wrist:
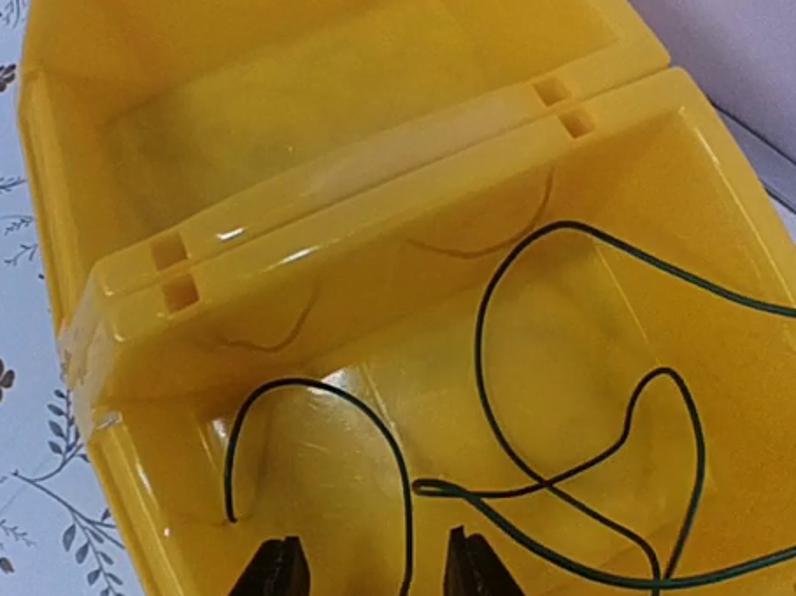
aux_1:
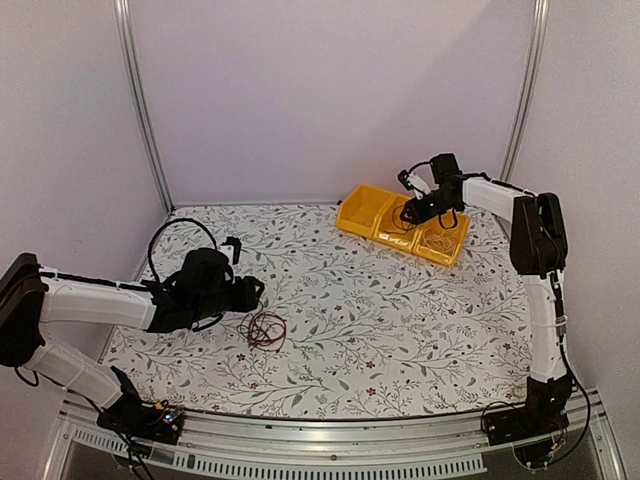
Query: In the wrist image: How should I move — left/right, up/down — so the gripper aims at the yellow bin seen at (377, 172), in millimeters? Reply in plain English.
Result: About 2 mm to the right and 52 mm up.
